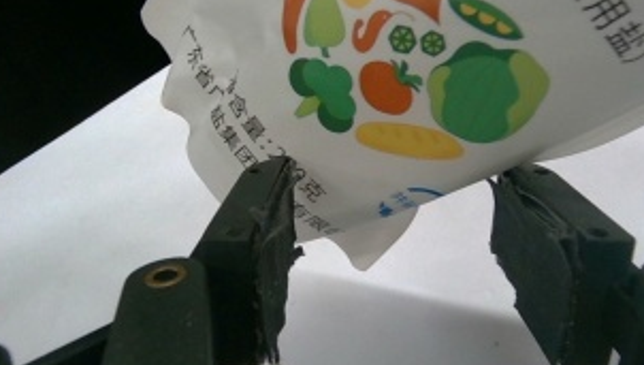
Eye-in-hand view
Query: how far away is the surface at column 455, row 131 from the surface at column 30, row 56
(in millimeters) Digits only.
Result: 1103
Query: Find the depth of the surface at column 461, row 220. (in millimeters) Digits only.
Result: 186
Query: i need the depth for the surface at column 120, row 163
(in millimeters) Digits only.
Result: 331
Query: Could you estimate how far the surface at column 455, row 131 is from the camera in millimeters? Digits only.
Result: 90
